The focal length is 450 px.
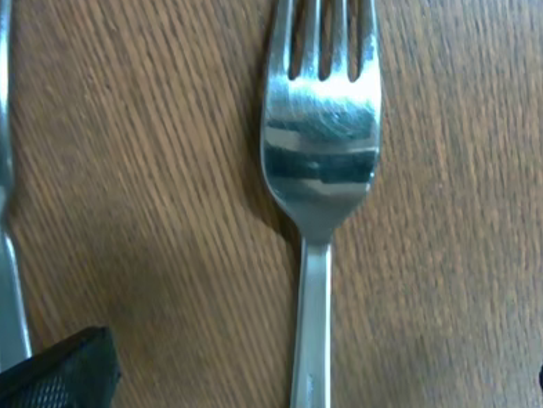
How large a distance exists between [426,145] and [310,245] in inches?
1.58

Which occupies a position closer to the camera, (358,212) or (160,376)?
(358,212)

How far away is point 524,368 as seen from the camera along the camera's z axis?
129 mm

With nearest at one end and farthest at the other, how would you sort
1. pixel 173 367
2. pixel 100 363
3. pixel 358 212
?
pixel 100 363
pixel 358 212
pixel 173 367

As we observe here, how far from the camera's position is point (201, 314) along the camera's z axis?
0.134 m

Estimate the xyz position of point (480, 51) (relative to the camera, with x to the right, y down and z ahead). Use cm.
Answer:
(5.2, -3.8, 10.5)

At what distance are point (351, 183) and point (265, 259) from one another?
36 millimetres

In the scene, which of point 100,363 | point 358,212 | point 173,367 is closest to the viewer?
point 100,363

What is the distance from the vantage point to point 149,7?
11.0 centimetres

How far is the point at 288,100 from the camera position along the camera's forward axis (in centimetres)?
10.4

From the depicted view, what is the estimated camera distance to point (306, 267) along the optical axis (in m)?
0.123

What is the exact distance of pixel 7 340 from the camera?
0.458ft

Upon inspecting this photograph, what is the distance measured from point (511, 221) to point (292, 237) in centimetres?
6.1

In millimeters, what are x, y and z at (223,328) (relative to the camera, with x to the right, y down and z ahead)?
(-13, 36, 134)

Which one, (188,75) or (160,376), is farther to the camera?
(160,376)

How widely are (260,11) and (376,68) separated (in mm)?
32

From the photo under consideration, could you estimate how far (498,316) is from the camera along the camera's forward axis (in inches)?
4.92

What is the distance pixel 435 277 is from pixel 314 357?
0.043m

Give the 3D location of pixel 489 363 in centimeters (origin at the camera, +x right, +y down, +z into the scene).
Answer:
(6.6, 4.8, 13.0)

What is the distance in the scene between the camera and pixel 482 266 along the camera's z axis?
12.1 cm

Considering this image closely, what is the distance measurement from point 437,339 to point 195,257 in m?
0.074

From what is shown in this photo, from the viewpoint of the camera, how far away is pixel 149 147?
0.395ft

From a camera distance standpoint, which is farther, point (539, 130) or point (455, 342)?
point (455, 342)
